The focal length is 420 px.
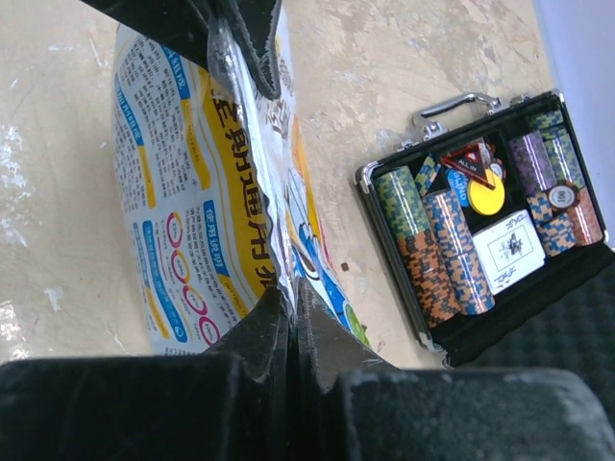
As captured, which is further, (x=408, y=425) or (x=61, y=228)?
(x=61, y=228)

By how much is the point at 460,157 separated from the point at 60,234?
410 millimetres

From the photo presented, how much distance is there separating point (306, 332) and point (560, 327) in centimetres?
45.5

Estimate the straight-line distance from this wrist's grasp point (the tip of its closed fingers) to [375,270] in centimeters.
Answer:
31.2

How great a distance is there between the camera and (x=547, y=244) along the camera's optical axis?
499mm

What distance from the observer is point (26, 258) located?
1.092 ft

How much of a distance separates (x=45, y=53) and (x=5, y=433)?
1.344 ft

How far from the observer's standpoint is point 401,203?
0.41m

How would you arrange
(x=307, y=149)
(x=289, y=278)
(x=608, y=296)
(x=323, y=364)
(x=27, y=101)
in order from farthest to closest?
(x=608, y=296)
(x=307, y=149)
(x=27, y=101)
(x=289, y=278)
(x=323, y=364)

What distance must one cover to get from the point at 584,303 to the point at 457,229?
0.18 m

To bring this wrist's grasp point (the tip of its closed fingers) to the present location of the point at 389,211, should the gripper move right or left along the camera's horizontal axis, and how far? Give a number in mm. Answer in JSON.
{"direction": "right", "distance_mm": 88}

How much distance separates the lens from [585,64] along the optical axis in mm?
550

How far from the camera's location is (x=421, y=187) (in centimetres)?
43.2

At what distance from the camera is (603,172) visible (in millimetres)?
565

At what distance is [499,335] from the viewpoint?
45.1 cm

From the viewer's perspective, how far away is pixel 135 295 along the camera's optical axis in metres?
0.36

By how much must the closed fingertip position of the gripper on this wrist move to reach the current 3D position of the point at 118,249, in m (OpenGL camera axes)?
(-0.159, 0.012, -0.211)

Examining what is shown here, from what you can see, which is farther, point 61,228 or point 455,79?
point 455,79

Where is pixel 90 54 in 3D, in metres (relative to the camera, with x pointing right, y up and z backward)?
(-0.190, 0.154, -0.359)

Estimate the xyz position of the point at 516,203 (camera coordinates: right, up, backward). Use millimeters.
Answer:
(247, 32, -498)

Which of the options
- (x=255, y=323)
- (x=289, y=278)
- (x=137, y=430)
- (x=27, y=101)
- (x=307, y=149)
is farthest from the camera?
(x=307, y=149)

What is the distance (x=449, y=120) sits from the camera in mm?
490

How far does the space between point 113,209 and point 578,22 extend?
603 millimetres

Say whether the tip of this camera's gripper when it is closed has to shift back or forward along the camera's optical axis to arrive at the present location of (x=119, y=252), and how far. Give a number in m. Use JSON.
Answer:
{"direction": "forward", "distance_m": 0.212}

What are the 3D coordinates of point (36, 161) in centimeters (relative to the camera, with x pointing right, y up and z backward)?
(-22.6, 5.7, -33.9)

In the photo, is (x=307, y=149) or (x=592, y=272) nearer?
(x=307, y=149)

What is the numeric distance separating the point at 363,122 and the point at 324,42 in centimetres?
9.3
